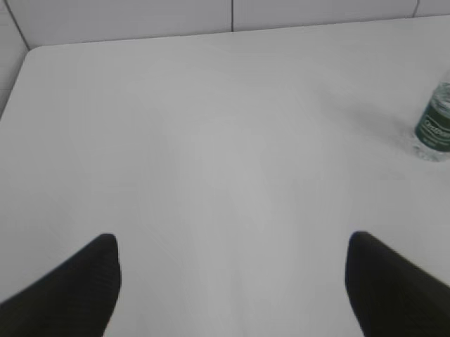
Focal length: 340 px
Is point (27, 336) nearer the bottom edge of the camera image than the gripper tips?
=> Yes.
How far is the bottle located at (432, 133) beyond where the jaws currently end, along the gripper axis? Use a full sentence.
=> The forward distance from the fingertips along the gripper's pointing direction to the bottle located at (432, 133) is 13.2 in.
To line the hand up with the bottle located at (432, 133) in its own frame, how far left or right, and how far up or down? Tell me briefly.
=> You'd move 10.3 in to the right and 2.2 in down.
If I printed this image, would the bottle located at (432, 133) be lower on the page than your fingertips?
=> No.
